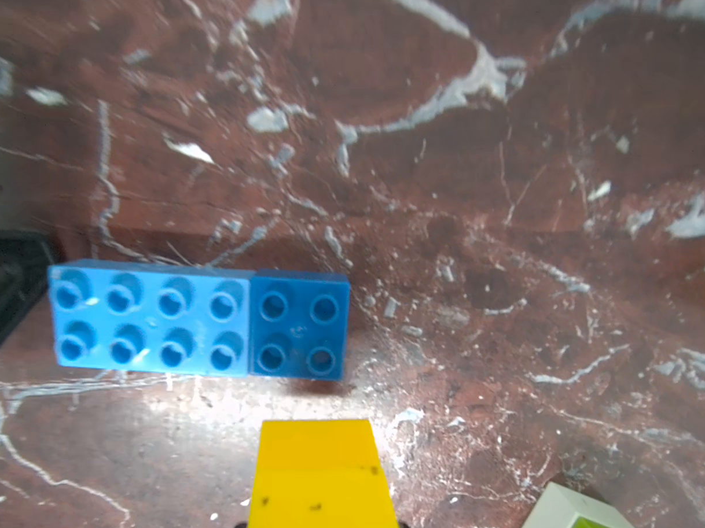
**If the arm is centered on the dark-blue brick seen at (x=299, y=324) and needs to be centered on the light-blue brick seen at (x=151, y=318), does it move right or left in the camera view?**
left

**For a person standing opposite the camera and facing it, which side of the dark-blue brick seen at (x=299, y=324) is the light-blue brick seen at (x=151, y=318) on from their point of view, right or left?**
right

